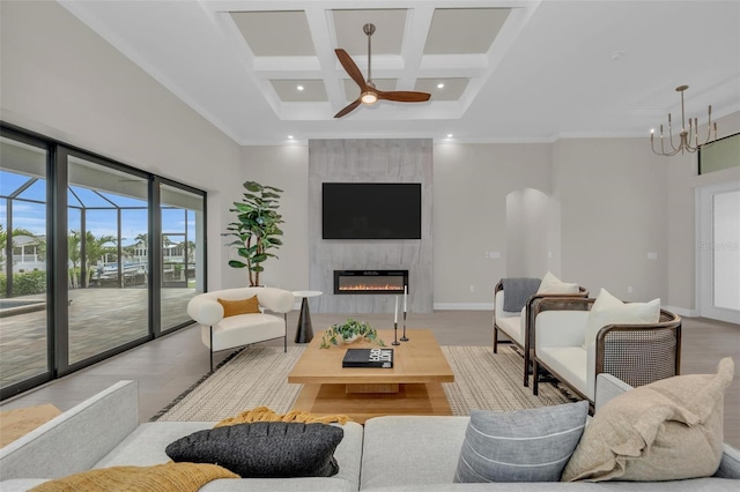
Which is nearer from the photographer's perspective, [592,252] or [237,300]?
[237,300]

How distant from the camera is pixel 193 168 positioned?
4.68m

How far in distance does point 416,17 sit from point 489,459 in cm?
345

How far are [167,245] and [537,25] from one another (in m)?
4.88

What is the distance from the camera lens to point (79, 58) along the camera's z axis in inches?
112

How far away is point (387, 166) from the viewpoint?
6.07 meters

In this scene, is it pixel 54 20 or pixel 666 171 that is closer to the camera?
pixel 54 20

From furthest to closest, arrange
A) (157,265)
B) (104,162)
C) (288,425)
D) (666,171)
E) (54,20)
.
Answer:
(666,171) → (157,265) → (104,162) → (54,20) → (288,425)

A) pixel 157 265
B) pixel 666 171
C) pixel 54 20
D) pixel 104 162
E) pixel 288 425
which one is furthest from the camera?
pixel 666 171

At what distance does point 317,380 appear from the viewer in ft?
7.02

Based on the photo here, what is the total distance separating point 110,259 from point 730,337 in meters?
7.33

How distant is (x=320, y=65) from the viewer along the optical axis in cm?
393

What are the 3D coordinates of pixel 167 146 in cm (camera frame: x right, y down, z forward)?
(-240, -118, 404)

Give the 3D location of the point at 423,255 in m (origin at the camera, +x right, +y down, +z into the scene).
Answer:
(0.95, 0.17, 6.05)

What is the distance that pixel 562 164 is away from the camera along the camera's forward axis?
595 cm

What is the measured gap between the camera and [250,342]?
3412 millimetres

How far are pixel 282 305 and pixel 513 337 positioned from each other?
243 centimetres

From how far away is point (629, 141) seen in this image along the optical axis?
19.4 feet

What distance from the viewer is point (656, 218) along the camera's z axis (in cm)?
591

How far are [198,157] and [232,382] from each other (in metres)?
3.29

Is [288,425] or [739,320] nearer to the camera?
[288,425]

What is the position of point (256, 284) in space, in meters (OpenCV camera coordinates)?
(-1.53, 0.52, 4.60)

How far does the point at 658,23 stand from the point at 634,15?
32 cm
